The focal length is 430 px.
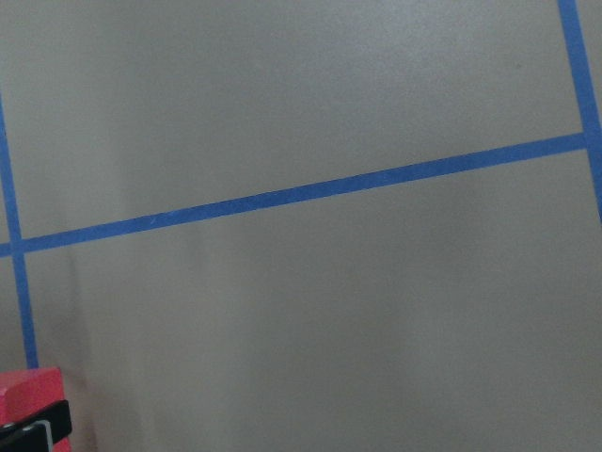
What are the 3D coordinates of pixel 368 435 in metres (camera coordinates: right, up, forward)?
(0.043, -0.135, 0.277)

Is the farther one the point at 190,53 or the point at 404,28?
the point at 190,53

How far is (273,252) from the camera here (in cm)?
28.9

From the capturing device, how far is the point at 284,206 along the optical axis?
28.8cm

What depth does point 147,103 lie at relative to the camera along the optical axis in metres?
0.305

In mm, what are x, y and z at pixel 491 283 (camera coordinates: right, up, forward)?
(117, -37, 267)

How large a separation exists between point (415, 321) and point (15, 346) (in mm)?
287

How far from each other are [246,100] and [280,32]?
0.050 meters

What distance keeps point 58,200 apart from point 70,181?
16mm

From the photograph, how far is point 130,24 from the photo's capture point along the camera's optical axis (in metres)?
0.309

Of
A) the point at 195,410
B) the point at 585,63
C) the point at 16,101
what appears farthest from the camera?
the point at 16,101

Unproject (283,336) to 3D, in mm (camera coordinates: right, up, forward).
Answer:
(-12, -74, 287)

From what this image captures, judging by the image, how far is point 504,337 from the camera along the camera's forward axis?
0.265 m

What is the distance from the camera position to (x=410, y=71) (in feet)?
0.907

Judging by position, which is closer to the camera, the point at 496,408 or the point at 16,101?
the point at 496,408

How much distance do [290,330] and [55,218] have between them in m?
0.189

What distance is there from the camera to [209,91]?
29.8 cm

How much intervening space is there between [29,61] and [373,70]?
0.253m

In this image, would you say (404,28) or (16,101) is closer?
(404,28)

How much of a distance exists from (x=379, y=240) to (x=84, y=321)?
0.709 ft

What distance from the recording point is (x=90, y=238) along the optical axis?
1.018ft

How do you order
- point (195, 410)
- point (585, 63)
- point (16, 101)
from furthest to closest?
1. point (16, 101)
2. point (195, 410)
3. point (585, 63)

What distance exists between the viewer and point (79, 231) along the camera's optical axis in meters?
0.312
